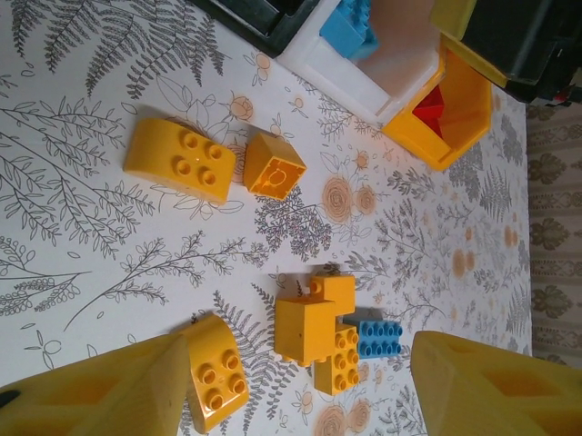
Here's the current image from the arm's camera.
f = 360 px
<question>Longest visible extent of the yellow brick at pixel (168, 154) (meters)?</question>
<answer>Roughly 0.06 m</answer>
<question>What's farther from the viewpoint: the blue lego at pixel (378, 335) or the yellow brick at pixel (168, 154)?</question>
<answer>The blue lego</answer>
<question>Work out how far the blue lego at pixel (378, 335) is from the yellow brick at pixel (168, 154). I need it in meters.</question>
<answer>Roughly 0.23 m</answer>
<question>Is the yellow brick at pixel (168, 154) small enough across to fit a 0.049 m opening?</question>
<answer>Yes</answer>
